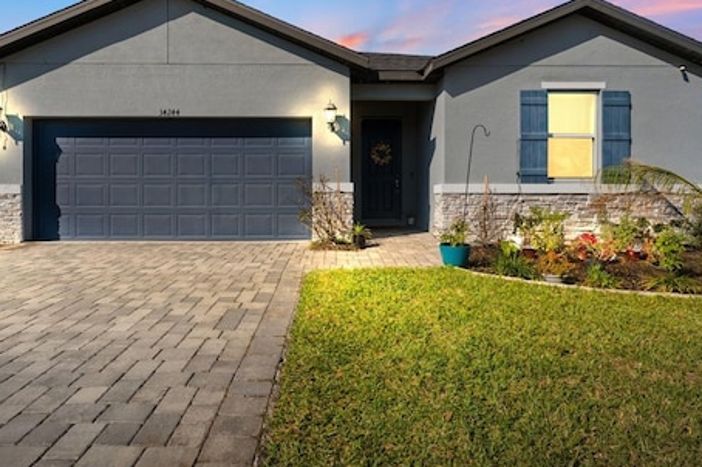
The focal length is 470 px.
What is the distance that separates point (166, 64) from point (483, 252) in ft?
25.2

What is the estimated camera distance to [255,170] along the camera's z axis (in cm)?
1056

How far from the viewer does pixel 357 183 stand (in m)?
13.1

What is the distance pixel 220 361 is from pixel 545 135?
911 cm

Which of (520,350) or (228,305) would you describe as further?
(228,305)

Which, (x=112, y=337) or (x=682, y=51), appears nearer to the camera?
(x=112, y=337)

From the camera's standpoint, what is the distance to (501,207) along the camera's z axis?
1047 centimetres

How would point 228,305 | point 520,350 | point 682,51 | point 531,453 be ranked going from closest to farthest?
point 531,453 → point 520,350 → point 228,305 → point 682,51

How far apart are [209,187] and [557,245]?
7.25 meters

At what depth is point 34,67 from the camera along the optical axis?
32.5 ft

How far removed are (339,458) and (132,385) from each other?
1641mm

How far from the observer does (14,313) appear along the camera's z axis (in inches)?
195

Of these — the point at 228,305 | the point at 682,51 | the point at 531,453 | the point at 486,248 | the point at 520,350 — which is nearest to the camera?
the point at 531,453

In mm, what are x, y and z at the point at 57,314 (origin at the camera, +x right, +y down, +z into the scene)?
(-3035, 831, 4882)

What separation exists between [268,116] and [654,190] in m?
8.68

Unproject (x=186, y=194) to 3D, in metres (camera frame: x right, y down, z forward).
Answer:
(-3.73, -0.91, 10.56)

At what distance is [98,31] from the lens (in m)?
9.86

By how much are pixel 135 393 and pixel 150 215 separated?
8.22m

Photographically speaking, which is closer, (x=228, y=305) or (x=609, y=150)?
(x=228, y=305)

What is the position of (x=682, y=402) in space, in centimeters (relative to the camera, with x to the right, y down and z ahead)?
(203, 103, 300)

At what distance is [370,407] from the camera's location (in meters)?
2.85

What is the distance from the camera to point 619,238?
7.51m

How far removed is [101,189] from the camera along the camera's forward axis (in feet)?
34.3
